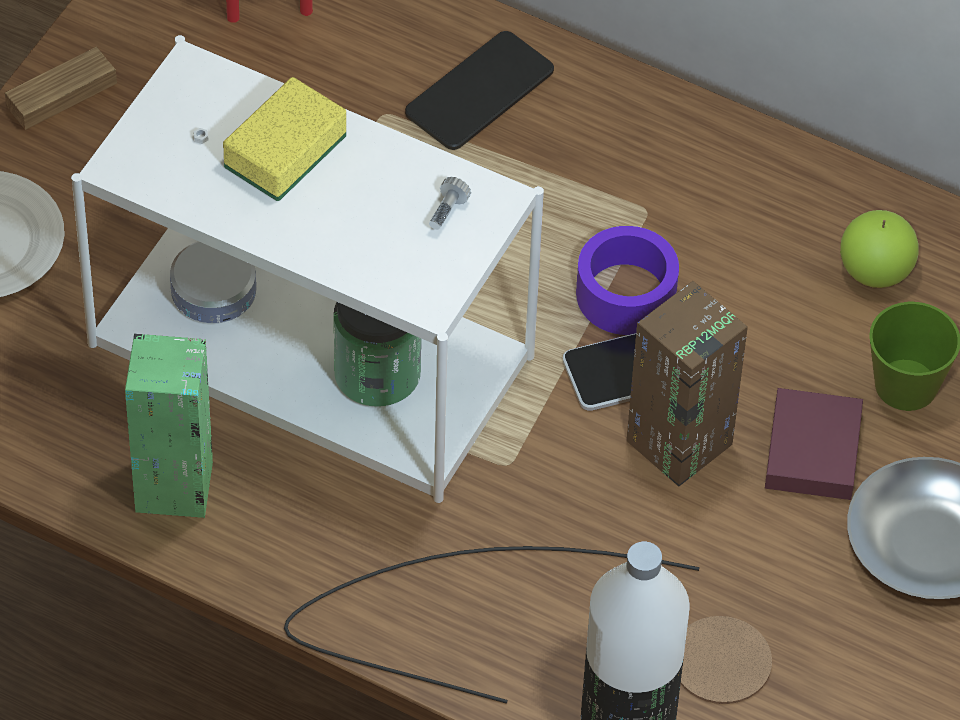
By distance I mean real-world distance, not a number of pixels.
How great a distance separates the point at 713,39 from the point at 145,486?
35.60 inches

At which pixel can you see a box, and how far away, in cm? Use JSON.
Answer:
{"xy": [686, 383], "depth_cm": 375.6}

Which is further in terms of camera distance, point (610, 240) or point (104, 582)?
point (104, 582)

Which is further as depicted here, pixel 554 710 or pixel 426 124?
pixel 426 124

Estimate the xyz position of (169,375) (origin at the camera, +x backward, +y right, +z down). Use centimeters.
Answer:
(-370.4, -28.7, 1.4)

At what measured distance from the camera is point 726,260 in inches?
159.64

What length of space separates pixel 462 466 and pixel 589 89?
1.626ft

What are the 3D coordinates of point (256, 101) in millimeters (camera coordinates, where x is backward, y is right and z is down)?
(-3818, -213, -246)

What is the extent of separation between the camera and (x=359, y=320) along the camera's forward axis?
3.830 m

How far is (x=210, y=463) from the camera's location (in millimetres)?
3873

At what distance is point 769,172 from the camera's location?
4.122 meters

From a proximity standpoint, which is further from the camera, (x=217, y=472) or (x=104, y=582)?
(x=104, y=582)

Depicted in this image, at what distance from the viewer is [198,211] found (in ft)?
12.268

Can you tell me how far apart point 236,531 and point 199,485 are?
0.221ft

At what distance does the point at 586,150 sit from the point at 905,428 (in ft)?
1.517

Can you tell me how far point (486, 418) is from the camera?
154.43 inches

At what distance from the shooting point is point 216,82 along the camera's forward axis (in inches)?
150.82

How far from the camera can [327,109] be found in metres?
3.765
